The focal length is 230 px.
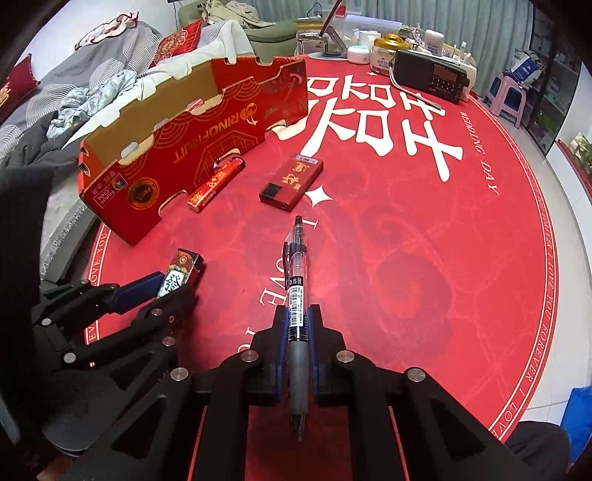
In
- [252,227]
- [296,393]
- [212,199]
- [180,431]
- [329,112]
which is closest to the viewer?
[180,431]

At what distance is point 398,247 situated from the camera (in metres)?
0.176

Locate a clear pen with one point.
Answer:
[296, 292]

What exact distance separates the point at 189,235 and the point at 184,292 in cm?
7.5

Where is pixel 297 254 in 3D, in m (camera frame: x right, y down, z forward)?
(-0.001, 0.001, 0.141)

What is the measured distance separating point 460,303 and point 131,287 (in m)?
0.249

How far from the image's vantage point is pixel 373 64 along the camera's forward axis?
1.259 feet

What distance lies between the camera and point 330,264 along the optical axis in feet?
0.569

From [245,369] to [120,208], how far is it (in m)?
0.193

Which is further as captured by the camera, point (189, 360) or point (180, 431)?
point (189, 360)

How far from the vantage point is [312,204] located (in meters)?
0.203

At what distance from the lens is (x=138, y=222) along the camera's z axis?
189mm

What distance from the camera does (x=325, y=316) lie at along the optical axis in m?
0.155

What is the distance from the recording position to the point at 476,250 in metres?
0.167

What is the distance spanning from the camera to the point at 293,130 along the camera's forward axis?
0.876 ft

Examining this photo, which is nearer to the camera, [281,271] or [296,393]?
[296,393]

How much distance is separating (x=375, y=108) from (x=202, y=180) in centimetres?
28.0

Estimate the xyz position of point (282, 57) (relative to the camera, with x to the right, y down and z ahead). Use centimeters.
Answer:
(-2.1, -25.5, 21.7)
